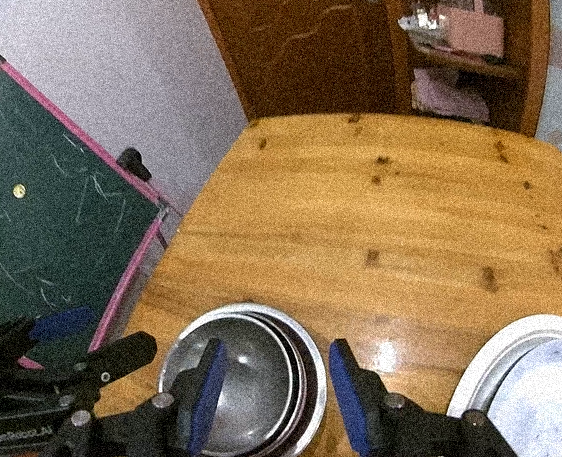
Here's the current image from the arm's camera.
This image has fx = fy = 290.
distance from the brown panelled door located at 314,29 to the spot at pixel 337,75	27 cm
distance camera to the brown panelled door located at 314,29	111 cm
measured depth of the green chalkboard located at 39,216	44 cm
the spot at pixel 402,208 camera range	34 cm
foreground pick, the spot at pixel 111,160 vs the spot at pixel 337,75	the spot at pixel 111,160
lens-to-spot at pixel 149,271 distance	100 cm
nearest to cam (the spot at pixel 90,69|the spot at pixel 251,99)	the spot at pixel 90,69
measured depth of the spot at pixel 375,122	49 cm
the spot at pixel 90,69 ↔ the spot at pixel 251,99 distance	100 cm
